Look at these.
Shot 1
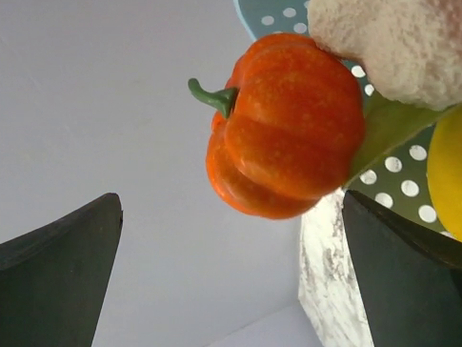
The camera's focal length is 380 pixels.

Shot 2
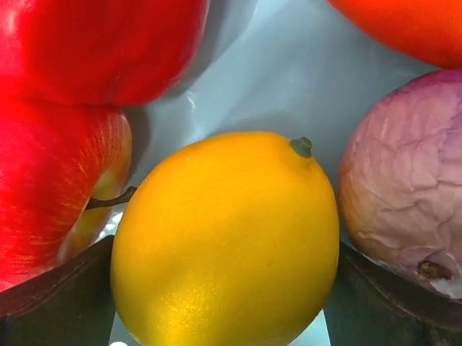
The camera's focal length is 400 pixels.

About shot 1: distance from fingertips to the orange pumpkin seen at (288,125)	43 mm
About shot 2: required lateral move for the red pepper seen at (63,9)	left
